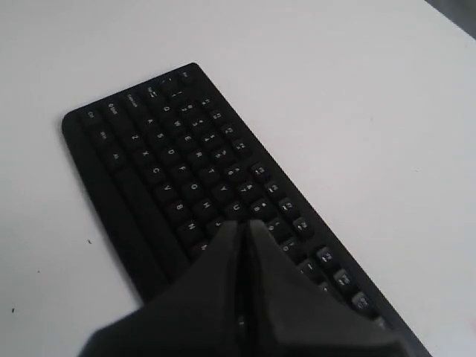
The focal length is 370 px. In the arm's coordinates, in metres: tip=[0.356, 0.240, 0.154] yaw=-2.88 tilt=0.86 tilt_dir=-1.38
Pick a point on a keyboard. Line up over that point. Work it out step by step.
Keyboard: at (171, 163)
Going straight down, the gripper lands at: (213, 320)
Gap right in the image ≈ -0.041 m
Gap up in the image ≈ 0.118 m
Image right, in the arm's axes = (cos(yaw), sin(yaw)) = (cos(-2.88), sin(-2.88)) = (-0.966, -0.259)
Image up, in the arm's axes = (-sin(yaw), cos(yaw)) = (0.259, -0.966)
Move = gap right × image right + gap up × image up = -0.041 × (-0.966, -0.259) + 0.118 × (0.259, -0.966) = (0.070, -0.103) m
Target = tip + move = (0.356, 0.240) + (0.070, -0.103) = (0.426, 0.137) m
Length of the move = √(0.070² + (-0.103)²) = 0.125 m
Lined up before the move (within 0.02 m)? 0.125 ≥ 0.02, so no
